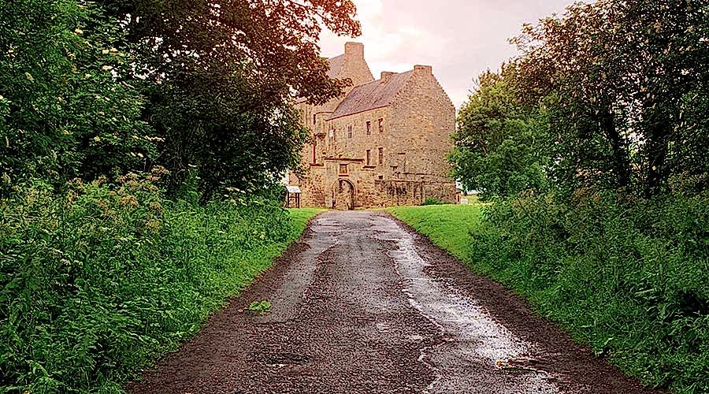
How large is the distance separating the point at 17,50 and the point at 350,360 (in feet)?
18.3

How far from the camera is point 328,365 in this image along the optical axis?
8023 mm

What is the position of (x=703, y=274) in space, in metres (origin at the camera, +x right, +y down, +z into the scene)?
(4.19, 0.93, 8.08)

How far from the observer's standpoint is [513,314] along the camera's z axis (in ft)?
36.2

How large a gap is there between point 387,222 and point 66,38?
2305 centimetres

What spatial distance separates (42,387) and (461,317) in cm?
662

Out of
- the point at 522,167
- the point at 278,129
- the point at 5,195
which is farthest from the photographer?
the point at 522,167

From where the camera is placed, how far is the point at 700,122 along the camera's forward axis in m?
10.4

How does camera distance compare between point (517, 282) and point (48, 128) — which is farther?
point (517, 282)

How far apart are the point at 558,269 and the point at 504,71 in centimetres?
844

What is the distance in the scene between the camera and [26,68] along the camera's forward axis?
838cm

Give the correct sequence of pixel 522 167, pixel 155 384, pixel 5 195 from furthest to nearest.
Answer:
1. pixel 522 167
2. pixel 5 195
3. pixel 155 384

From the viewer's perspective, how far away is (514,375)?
7.71 m

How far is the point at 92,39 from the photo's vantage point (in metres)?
14.1

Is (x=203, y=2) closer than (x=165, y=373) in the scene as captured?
No

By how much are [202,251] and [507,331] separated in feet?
20.9

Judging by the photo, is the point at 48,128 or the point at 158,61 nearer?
the point at 48,128

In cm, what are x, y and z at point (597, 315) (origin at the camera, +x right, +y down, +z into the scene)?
(345, 168, 953)

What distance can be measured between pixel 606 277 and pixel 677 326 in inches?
103

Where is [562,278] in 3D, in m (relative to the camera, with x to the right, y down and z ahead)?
(3.55, 1.40, 11.49)

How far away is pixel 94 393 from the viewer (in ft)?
21.5

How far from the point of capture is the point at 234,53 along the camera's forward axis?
20.5m

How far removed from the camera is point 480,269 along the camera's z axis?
617 inches
